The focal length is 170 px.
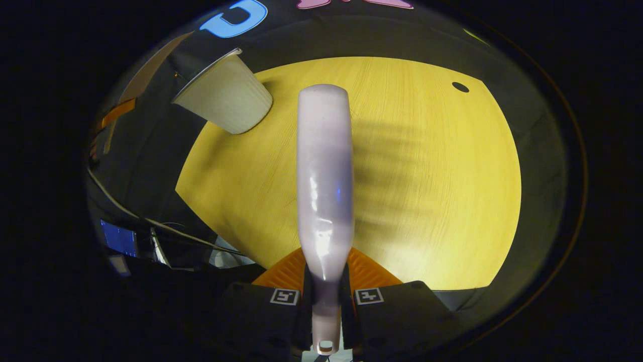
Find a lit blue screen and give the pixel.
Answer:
[119,238]

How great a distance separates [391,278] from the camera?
7.9 centimetres

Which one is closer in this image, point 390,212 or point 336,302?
point 336,302

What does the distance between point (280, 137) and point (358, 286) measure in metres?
0.298

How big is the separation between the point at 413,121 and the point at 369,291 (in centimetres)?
26.7

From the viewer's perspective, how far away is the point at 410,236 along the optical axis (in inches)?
7.22

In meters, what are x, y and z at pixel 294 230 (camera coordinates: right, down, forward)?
(-0.045, 0.082, 0.242)

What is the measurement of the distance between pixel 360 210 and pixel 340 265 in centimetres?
13.1

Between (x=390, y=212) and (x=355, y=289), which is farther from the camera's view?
(x=390, y=212)

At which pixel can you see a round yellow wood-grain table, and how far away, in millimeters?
(427, 201), 186 millimeters

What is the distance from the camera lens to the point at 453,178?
178mm

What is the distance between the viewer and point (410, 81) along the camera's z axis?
22.9 cm

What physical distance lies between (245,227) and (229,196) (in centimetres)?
8.8

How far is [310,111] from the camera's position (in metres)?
0.088

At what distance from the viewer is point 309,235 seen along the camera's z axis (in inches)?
3.49

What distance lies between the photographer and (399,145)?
0.706 ft

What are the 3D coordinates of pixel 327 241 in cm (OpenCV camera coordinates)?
(0.3, 3.6, 8.6)

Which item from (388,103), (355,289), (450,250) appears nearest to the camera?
(355,289)

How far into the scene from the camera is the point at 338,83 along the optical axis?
0.282 meters
